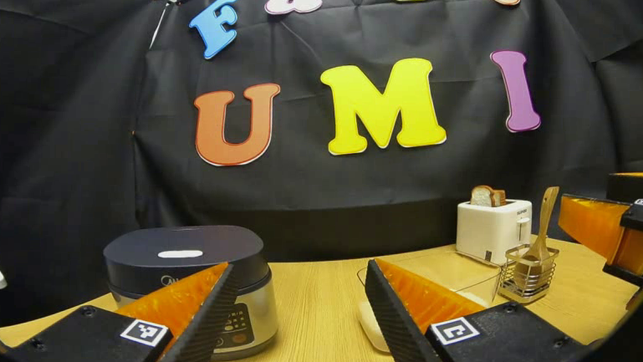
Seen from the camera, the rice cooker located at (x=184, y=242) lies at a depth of 11.2 in.
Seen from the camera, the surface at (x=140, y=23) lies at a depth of 29.2 in.
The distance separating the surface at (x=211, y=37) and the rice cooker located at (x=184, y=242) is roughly 36.8 in.
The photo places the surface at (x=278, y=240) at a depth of 30.0 in.
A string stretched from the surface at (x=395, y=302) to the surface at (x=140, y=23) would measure 51.7 in.
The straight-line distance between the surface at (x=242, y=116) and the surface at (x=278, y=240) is 17.8 in.
